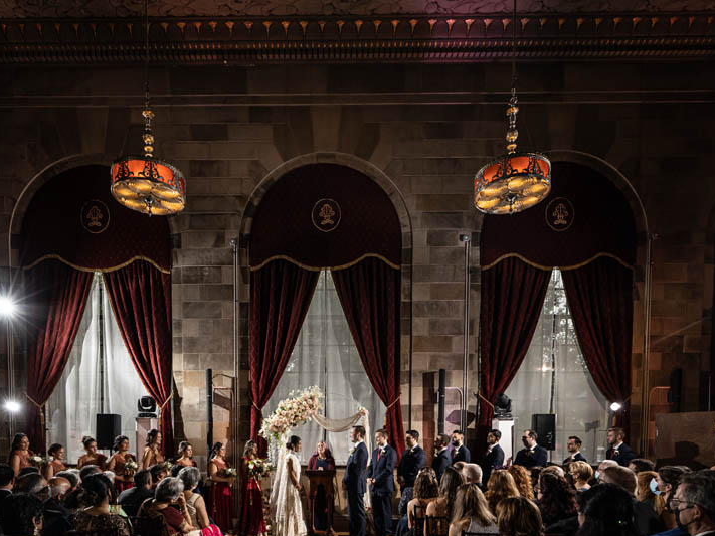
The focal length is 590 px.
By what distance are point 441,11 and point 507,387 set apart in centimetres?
584

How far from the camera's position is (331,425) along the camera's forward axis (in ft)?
29.9

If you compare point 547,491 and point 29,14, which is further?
point 29,14

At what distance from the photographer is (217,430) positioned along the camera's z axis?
8926mm

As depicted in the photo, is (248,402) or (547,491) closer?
(547,491)

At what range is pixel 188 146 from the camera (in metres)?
9.15

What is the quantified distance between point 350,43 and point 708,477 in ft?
25.4

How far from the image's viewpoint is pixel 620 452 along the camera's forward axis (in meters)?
8.28

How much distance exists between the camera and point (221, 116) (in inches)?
362

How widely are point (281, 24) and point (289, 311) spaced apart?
443 cm

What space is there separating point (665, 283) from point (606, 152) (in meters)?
2.23

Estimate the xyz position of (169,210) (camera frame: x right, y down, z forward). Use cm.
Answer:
(-199, -61, 604)

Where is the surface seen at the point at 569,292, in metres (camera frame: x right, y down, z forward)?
(3.36, 0.38, 9.72)

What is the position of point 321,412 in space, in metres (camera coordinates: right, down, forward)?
(-0.58, 2.26, 9.19)

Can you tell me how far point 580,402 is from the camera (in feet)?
32.2

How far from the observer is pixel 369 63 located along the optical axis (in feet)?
30.4

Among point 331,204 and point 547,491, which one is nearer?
point 547,491

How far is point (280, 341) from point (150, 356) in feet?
6.82

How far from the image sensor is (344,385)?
31.5ft

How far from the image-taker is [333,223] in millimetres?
9472

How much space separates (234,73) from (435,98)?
3.24m
